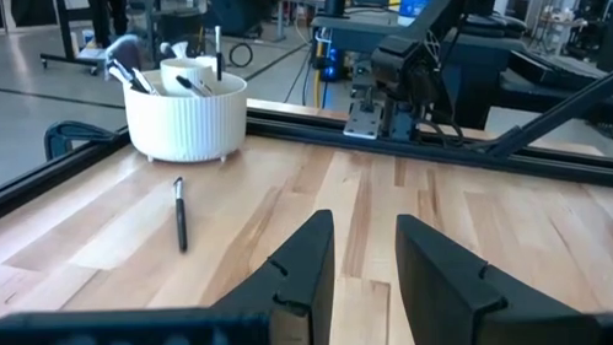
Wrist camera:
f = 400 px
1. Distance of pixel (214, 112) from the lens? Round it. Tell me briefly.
Somewhere near 48 cm.
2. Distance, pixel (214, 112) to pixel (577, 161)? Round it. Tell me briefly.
I get 53 cm.
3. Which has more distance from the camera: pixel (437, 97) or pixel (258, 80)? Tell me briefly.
I think pixel (258, 80).
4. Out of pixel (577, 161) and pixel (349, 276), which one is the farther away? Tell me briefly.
Pixel (577, 161) is deeper.
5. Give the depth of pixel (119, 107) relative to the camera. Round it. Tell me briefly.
315 cm.
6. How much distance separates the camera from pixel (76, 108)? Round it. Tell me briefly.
The depth is 305 cm.
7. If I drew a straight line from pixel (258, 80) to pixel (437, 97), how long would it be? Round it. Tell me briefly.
About 333 cm apart.
